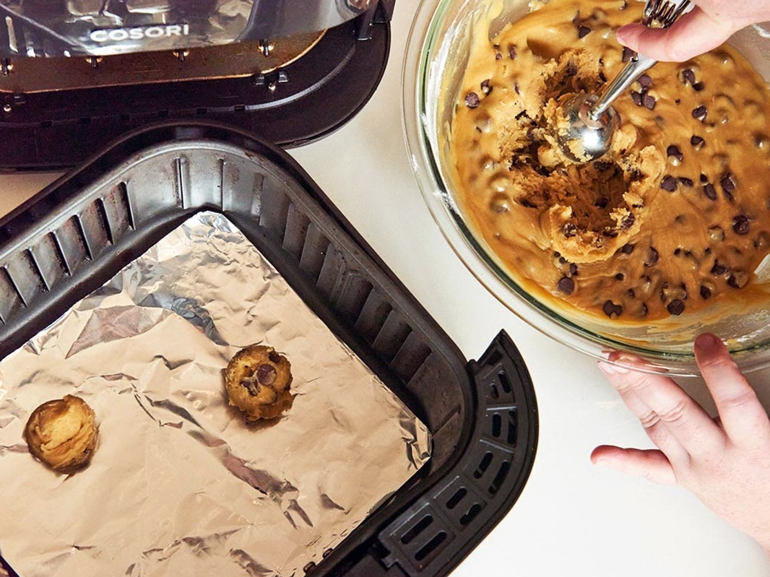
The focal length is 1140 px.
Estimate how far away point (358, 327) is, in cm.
58.3
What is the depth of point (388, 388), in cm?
57.5
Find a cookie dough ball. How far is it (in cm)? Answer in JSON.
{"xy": [62, 433], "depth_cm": 53.7}
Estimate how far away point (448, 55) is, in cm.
55.7
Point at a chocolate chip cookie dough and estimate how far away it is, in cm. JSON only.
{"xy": [258, 382], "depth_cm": 56.0}
